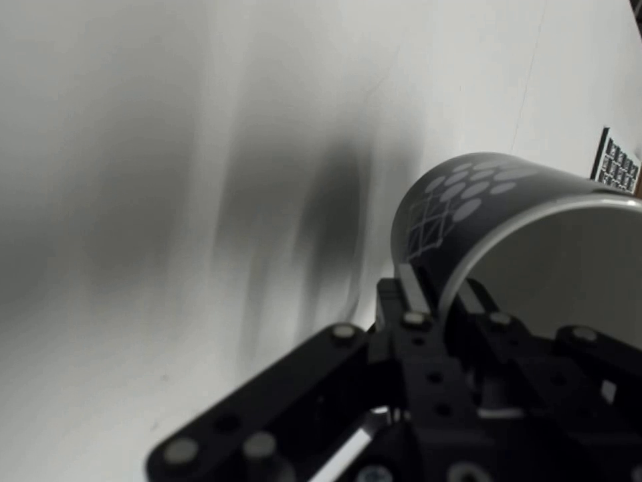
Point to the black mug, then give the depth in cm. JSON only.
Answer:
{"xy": [550, 262], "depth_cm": 22.2}

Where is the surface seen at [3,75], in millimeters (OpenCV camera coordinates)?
(-70, -36, 111)

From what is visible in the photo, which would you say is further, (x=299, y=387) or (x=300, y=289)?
(x=300, y=289)

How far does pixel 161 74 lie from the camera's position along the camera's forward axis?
0.138 metres

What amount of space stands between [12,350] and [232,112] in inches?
3.57

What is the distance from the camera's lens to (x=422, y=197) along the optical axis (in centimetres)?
19.1

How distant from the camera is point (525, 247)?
231 millimetres

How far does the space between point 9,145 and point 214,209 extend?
6.1cm

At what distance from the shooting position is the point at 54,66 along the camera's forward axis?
118 mm

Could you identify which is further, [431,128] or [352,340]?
[431,128]

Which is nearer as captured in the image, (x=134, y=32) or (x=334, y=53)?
(x=134, y=32)

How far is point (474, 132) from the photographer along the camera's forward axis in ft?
0.986

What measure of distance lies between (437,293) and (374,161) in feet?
0.317

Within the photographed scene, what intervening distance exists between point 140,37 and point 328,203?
0.098m

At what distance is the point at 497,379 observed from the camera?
0.112 meters

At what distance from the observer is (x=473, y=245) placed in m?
0.141

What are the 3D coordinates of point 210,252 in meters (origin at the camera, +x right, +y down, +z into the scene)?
(-0.037, 0.004, 0.164)

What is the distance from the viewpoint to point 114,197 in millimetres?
136
